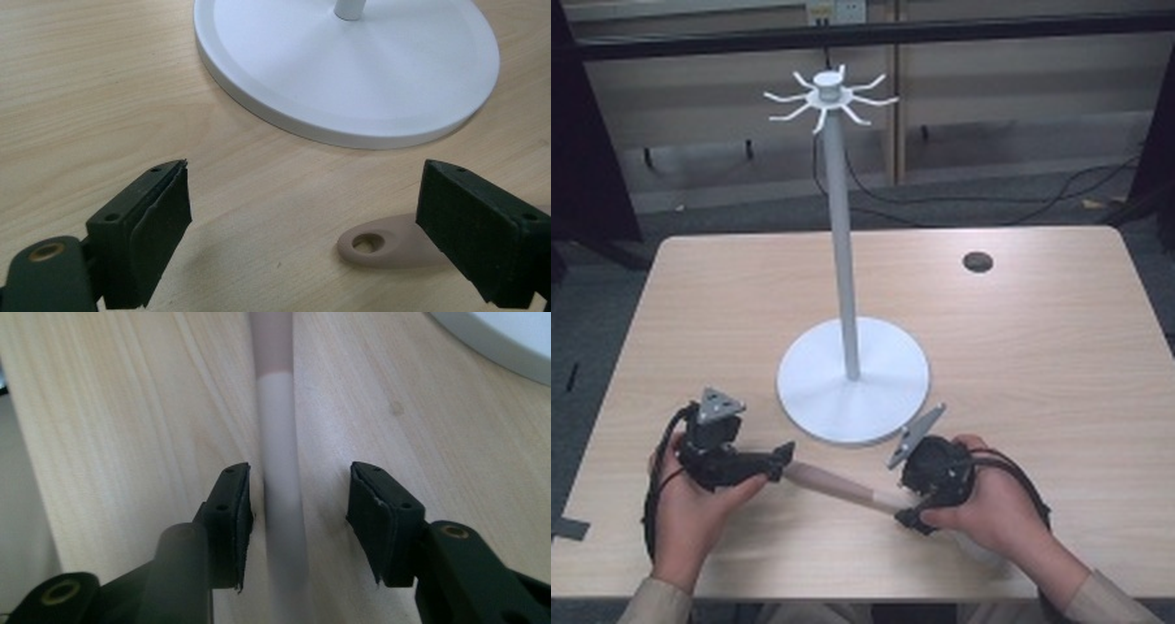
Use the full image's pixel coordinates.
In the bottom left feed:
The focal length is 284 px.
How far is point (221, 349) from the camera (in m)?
0.12
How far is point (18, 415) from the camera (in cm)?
12.5
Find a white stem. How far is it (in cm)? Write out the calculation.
Position in the image: (280, 442)
Edges: (263, 469), (298, 466)
Apparent size = √((298 − 263)² + (469 − 466)²) = 35 px
Actual size ≈ 1.4 cm
Depth = focal length × actual size / apparent size = 284 × 1.4 / 35 = 11.4 cm
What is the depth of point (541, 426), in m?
0.11
